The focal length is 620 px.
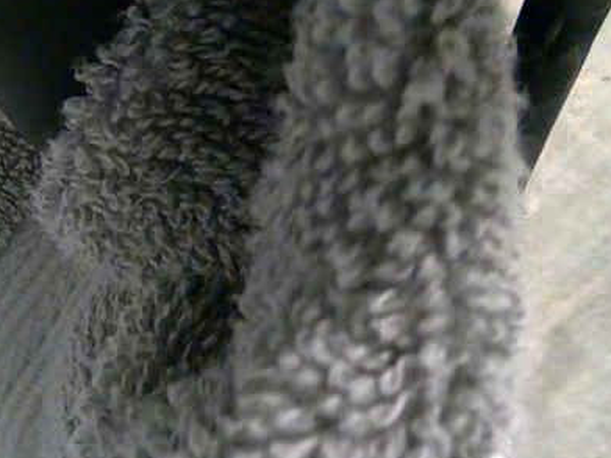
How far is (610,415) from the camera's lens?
543 mm

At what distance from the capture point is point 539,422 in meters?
0.57

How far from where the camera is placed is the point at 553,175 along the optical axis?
611 millimetres

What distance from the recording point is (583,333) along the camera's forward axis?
1.862 feet

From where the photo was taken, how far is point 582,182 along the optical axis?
597 millimetres
